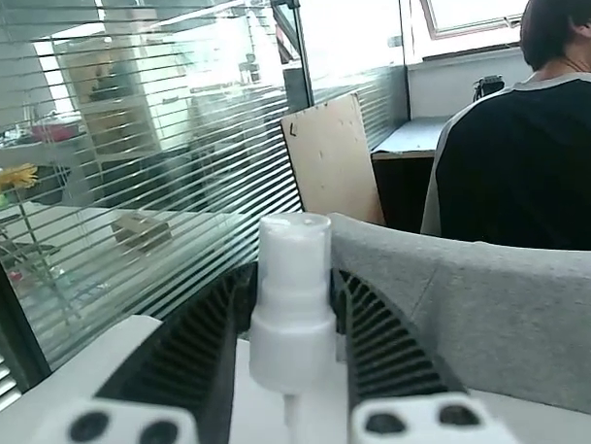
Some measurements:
[request] What distance is the point at (56, 13) from the camera at?
[reply] 30.3 inches
[request] i need the depth for the point at (377, 334)
[reply] 4.1 inches
[request] Let me know the depth of the point at (570, 122).
[reply] 30.5 inches
[request] If you measured from the camera, would the point at (159, 105) or the point at (207, 379) be closer?
[reply] the point at (207, 379)
[request] How far back from the lens is the point at (34, 154)?
[reply] 29.2 inches
[request] Depth estimate for the point at (491, 47), please.
[reply] 83.3 inches
